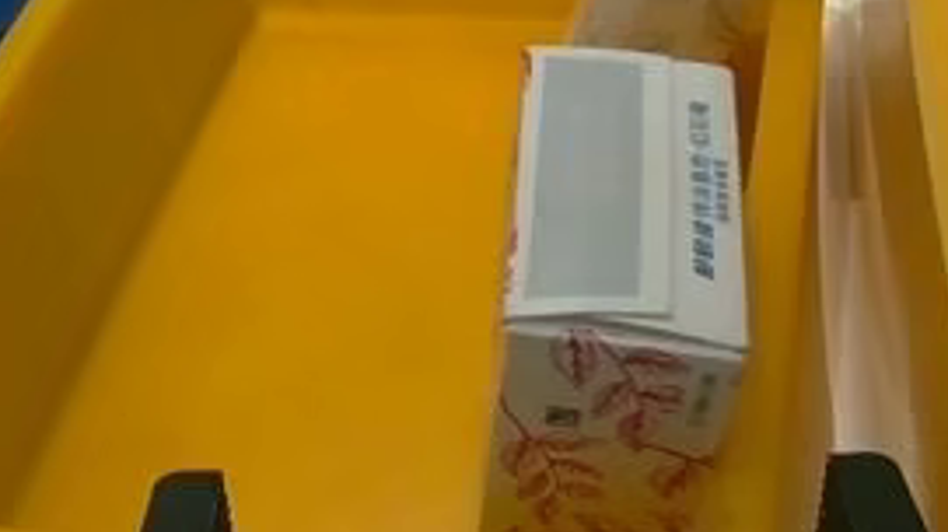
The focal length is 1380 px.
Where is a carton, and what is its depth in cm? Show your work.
Location: (627, 295)
Endpoints: (504, 320), (748, 345)
Apparent size = √((748 - 504)² + (345 - 320)²) = 245 px
Real size ≈ 3.3 cm
Distance from the camera = focal length · real size / apparent size = 1380 · 3.3 / 245 = 18.6 cm
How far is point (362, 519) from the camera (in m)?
0.287
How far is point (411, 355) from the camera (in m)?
0.312
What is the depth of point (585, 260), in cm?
18.7
